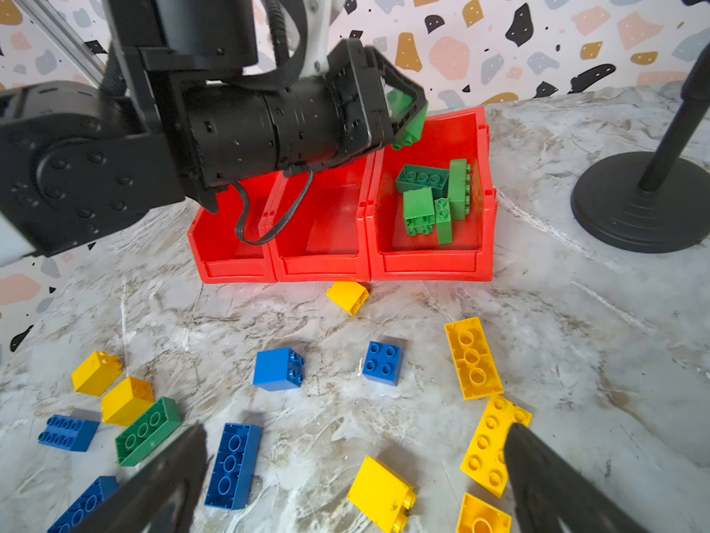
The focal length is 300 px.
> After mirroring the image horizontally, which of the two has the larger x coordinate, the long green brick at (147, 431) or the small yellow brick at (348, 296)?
the long green brick
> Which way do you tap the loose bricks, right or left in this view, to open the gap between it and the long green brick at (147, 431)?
right
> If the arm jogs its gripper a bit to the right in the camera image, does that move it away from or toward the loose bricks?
away from
